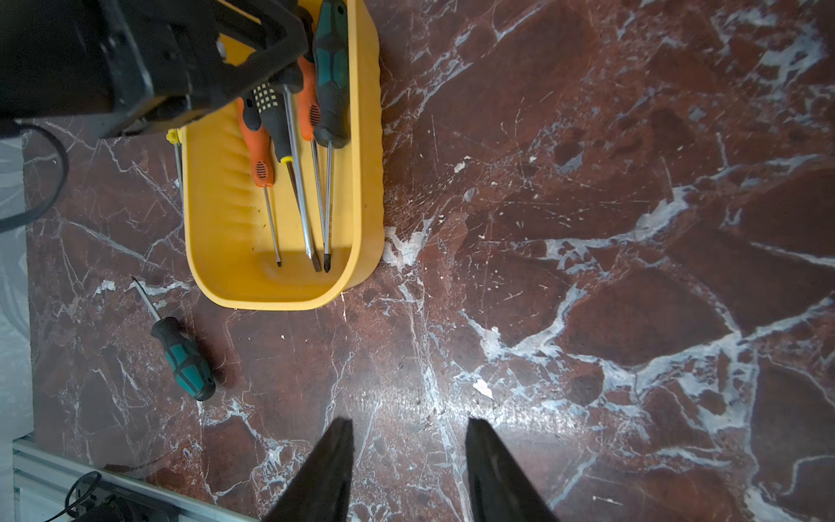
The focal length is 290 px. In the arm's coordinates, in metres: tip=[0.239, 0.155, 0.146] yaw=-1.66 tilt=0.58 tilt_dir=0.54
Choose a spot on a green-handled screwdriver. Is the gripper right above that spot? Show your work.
Green-handled screwdriver: at (192, 374)
Spot straight below the gripper: (475, 333)
Offset right in the picture ≈ -0.282 m
Offset up in the picture ≈ -0.060 m
Picture right, in the arm's axes = (cos(yaw), sin(yaw)) = (cos(-1.66), sin(-1.66)) = (-0.089, -0.996)
Picture up, in the arm's axes = (-sin(yaw), cos(yaw)) = (0.996, -0.089)
Move = offset right * picture right + offset up * picture up = -0.282 * (-0.089, -0.996) + (-0.060) * (0.996, -0.089) = (-0.035, 0.286) m
New position = tip + move = (0.239, 0.155) + (-0.035, 0.286) = (0.204, 0.441) m
Distance to move = sqrt((-0.035)^2 + 0.286^2) = 0.288 m
Lined up (within 0.02 m)? 0.288 >= 0.02, so no
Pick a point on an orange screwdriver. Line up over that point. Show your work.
Orange screwdriver: at (256, 136)
Spot straight below the gripper: (475, 333)
Offset right in the picture ≈ -0.196 m
Offset up in the picture ≈ 0.157 m
Picture right, in the arm's axes = (cos(yaw), sin(yaw)) = (cos(-1.66), sin(-1.66)) = (-0.089, -0.996)
Picture up, in the arm's axes = (-sin(yaw), cos(yaw)) = (0.996, -0.089)
Move = offset right * picture right + offset up * picture up = -0.196 * (-0.089, -0.996) + 0.157 * (0.996, -0.089) = (0.174, 0.181) m
New position = tip + move = (0.239, 0.155) + (0.174, 0.181) = (0.413, 0.336) m
Distance to move = sqrt(0.174^2 + 0.181^2) = 0.251 m
Lined up before moving (within 0.02 m)? 0.251 >= 0.02, so no
